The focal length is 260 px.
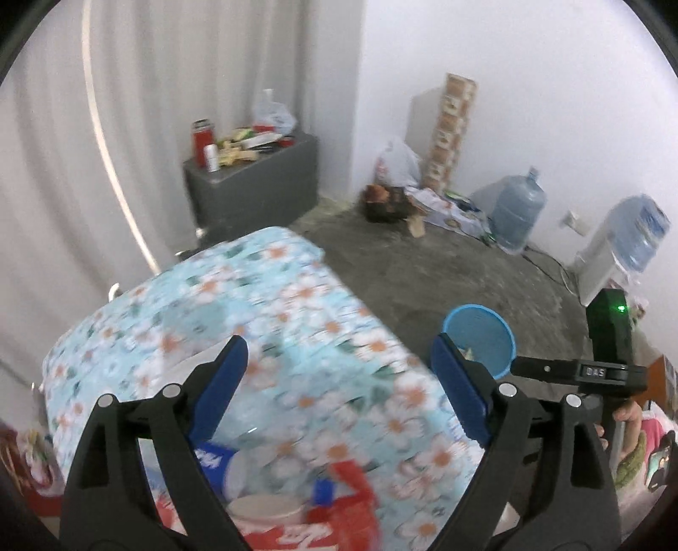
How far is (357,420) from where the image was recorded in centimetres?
27.1

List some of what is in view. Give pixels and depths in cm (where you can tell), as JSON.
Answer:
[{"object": "grey cabinet", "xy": [254, 190], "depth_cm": 94.5}, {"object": "floral cloth", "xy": [271, 322], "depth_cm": 35.3}, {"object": "blue mesh trash basket", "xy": [480, 339]}, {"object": "dispenser", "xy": [626, 250]}]

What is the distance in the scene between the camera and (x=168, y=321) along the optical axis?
0.33 metres

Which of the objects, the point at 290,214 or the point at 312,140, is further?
the point at 290,214

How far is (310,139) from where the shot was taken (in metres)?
1.05

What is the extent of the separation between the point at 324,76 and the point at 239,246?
3.338 feet

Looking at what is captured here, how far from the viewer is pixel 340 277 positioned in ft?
3.48

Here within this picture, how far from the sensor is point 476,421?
0.07m

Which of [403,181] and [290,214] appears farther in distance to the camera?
[403,181]

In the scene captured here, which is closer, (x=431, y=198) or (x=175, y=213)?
(x=175, y=213)

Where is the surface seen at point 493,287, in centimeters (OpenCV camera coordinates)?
(71.1, 8.0, 106.7)

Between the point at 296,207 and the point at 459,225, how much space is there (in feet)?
2.78

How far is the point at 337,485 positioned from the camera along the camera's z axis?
0.21 meters

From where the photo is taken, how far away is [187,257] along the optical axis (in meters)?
1.08

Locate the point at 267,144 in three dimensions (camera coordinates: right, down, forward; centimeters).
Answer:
(-30.5, -52.0, 96.2)

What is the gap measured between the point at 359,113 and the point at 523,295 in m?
1.17

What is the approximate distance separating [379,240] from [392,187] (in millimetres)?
333

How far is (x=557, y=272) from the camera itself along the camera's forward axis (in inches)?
45.96
